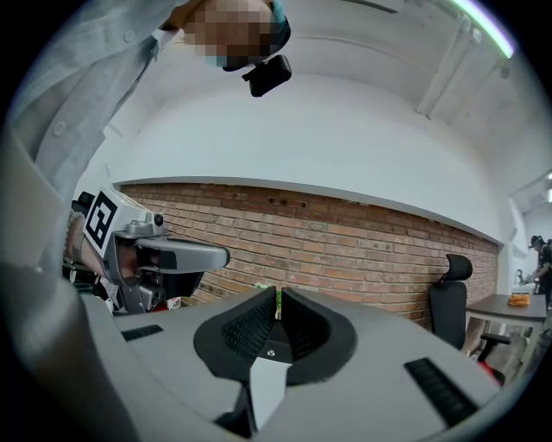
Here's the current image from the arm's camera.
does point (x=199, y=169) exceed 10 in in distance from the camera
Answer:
yep
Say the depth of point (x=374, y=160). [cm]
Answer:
64.6
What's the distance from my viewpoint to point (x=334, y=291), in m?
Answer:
0.616
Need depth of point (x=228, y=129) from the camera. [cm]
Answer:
82.3
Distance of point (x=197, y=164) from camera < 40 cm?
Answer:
nope
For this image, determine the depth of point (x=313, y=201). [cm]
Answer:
76.4
